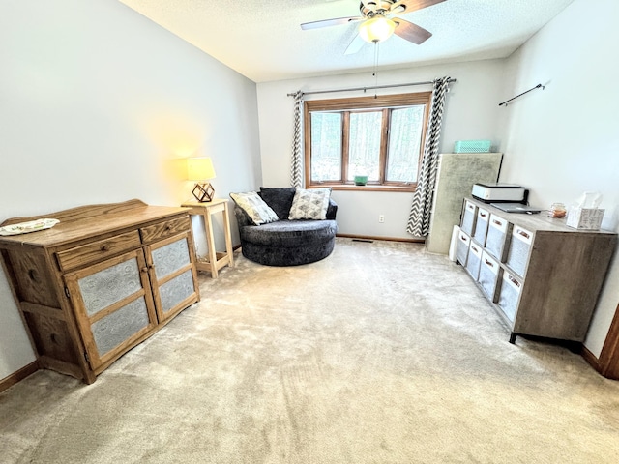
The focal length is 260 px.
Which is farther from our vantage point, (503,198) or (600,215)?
(503,198)

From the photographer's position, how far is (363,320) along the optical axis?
2.03m

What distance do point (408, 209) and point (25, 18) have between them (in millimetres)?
3942

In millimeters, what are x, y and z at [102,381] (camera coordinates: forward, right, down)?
(1478, -1195, 861)

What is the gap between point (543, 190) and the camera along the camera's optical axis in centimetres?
219

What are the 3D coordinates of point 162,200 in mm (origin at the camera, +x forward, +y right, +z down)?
(2436, -1400, -298)

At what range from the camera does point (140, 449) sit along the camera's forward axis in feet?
3.71

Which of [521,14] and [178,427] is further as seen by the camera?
[521,14]

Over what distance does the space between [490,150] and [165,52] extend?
3757 mm

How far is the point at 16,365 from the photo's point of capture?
1481 millimetres

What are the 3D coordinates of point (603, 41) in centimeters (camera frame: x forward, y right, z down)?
(167, 191, -124)

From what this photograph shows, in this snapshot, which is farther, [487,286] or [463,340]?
[487,286]

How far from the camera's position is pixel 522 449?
1107 millimetres

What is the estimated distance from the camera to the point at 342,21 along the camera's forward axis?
1.85 meters

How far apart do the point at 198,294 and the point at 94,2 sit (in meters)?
2.26

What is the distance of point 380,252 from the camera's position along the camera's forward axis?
11.4 feet

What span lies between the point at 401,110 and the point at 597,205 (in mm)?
2643

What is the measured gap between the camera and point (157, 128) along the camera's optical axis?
2.31 metres

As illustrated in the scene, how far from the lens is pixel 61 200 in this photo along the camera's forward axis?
165 cm

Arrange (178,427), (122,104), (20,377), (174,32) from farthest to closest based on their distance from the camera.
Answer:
(174,32), (122,104), (20,377), (178,427)

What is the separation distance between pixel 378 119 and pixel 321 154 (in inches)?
38.3

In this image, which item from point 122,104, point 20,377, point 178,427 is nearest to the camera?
point 178,427

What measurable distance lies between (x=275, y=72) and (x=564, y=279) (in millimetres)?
3676
